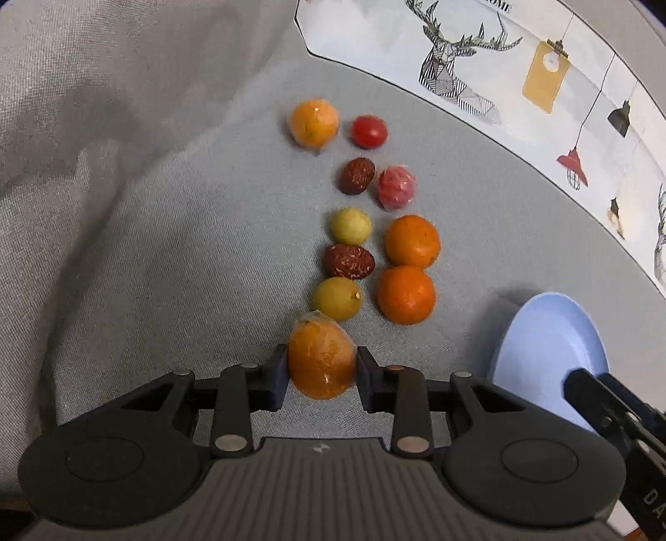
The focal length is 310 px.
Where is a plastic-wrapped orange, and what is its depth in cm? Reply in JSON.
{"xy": [320, 350], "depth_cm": 13.2}
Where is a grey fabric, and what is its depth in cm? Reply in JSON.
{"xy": [162, 211], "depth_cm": 17.8}
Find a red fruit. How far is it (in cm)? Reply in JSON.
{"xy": [396, 184], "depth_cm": 20.6}
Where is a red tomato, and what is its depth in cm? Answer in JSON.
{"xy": [369, 130], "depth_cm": 22.6}
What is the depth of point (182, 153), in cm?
19.7
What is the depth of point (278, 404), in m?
0.10
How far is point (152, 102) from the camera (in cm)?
14.1
